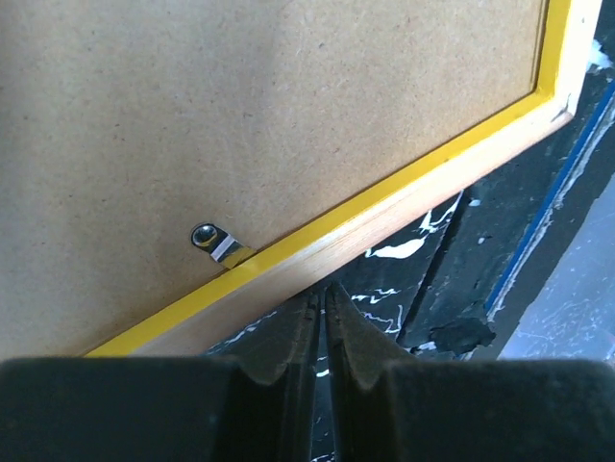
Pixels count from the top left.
Weighing the spot at (36, 227) against the spot at (187, 426) for camera distance, the nearer is the spot at (187, 426).
From the spot at (468, 184) to the spot at (350, 178) it is 5.6 cm.
Along the camera's viewing axis, the spot at (524, 101) is 15.9 cm out.
In this image, the depth of the spot at (487, 206) is roughly 18.6 cm.
